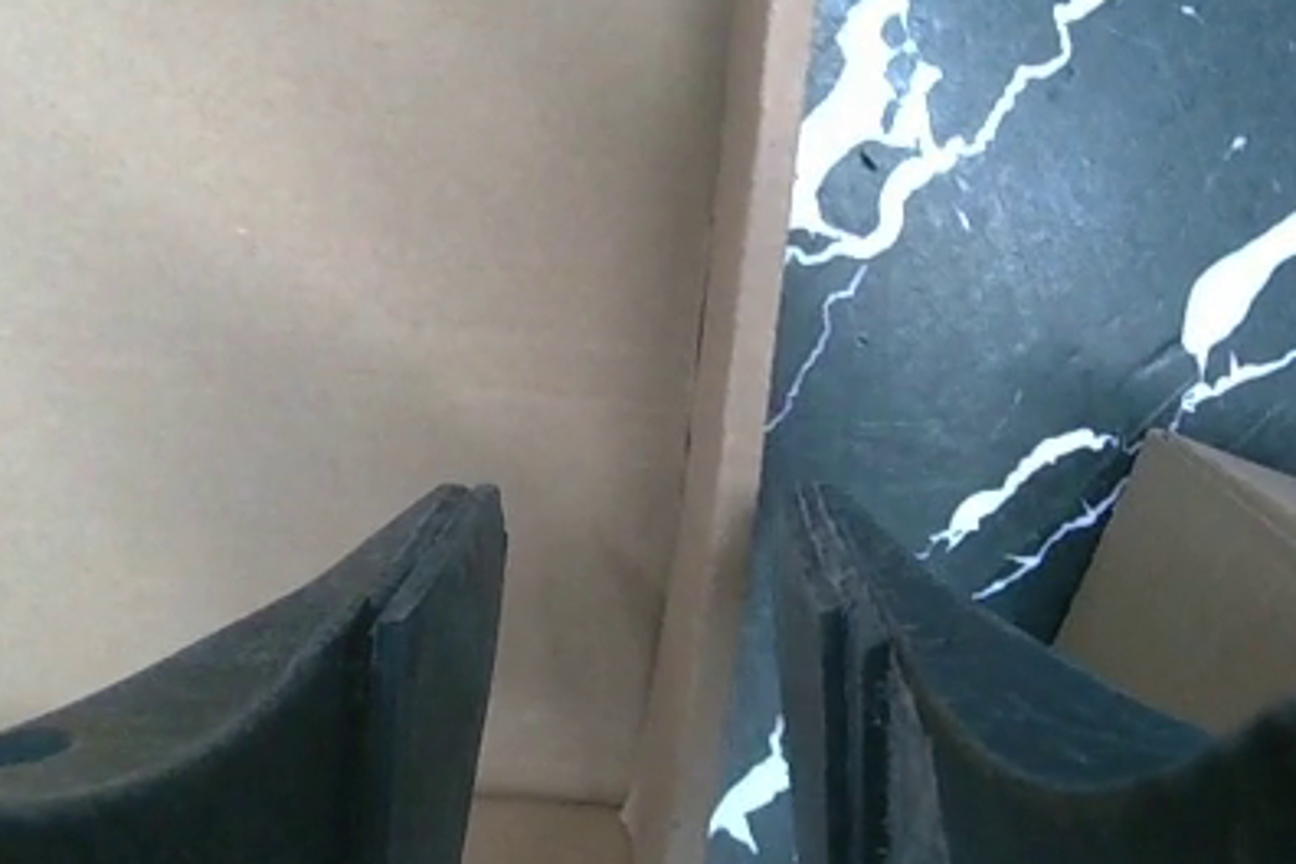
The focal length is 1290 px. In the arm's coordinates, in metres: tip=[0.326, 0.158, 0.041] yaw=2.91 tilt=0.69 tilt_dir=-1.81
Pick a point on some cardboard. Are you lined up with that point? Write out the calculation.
Cardboard: pixel (1245, 587)
Spot straight below the gripper: (632, 451)
Gap right in the image ≈ 0.067 m
Gap up in the image ≈ -0.007 m
Image right, in the arm's axes = (cos(yaw), sin(yaw)) = (cos(2.91), sin(2.91)) = (-0.973, 0.230)
Image up, in the arm's axes = (-sin(yaw), cos(yaw)) = (-0.230, -0.973)
Move = gap right · image right + gap up · image up = 0.067 · (-0.973, 0.230) + (-0.007) · (-0.230, -0.973) = (-0.064, 0.022) m
Goal = tip + move = (0.326, 0.158) + (-0.064, 0.022) = (0.262, 0.180) m
Length of the move = √((-0.064)² + 0.022²) = 0.068 m
Lined up (within 0.02 m)? 0.068 ≥ 0.02, so no
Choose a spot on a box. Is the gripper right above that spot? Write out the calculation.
Box: pixel (220, 148)
Spot straight below the gripper: (632, 451)
Gap right in the image ≈ -0.050 m
Gap up in the image ≈ 0.039 m
Image right, in the arm's axes = (cos(yaw), sin(yaw)) = (cos(2.91), sin(2.91)) = (-0.973, 0.230)
Image up, in the arm's axes = (-sin(yaw), cos(yaw)) = (-0.230, -0.973)
Move = gap right · image right + gap up · image up = -0.050 · (-0.973, 0.230) + 0.039 · (-0.230, -0.973) = (0.040, -0.049) m
Goal = tip + move = (0.326, 0.158) + (0.040, -0.049) = (0.366, 0.109) m
Length of the move = √(0.040² + (-0.049)²) = 0.063 m
Lined up (within 0.02 m)? 0.063 ≥ 0.02, so no
